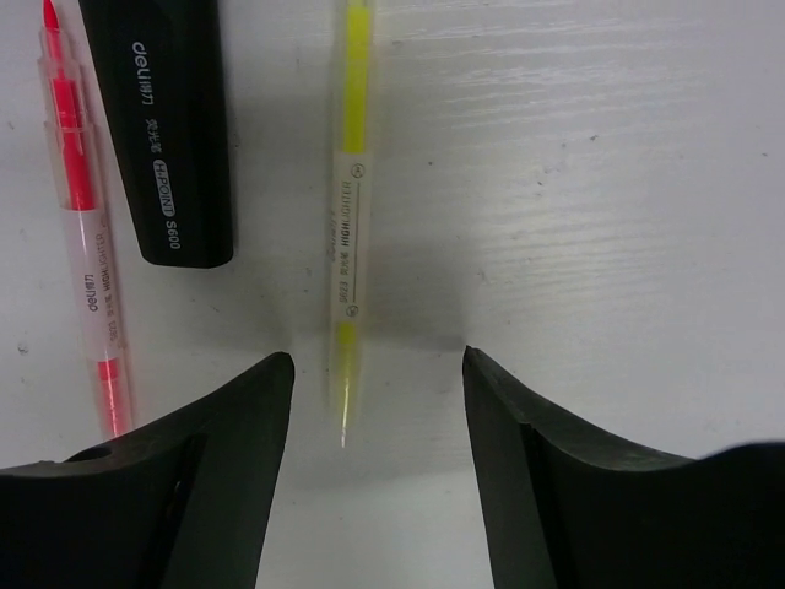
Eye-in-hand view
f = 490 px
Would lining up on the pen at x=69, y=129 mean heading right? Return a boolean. false
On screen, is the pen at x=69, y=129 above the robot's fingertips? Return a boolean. true
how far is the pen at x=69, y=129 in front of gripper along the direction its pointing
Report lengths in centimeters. 2.3 cm
